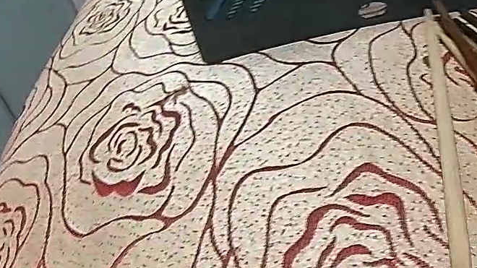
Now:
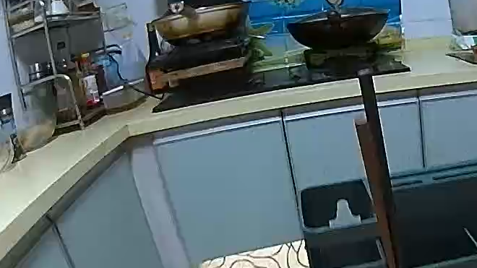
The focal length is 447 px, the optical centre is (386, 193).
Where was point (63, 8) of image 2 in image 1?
out of view
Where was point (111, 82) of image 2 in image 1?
out of view
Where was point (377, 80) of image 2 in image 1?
out of view
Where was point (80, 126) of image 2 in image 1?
out of view
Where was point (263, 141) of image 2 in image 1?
out of view
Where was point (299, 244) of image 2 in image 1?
out of view
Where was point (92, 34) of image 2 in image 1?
out of view
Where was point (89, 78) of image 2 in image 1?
out of view
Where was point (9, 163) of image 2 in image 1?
out of view
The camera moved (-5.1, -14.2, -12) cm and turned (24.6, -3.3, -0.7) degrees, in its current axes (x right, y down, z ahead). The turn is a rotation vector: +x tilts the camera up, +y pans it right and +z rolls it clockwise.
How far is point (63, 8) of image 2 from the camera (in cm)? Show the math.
Match in image 1: out of view, so can't triangulate
Depth ~ 104.5 cm
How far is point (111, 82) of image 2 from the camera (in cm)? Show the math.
Match in image 1: out of view, so can't triangulate
Depth ~ 129.4 cm
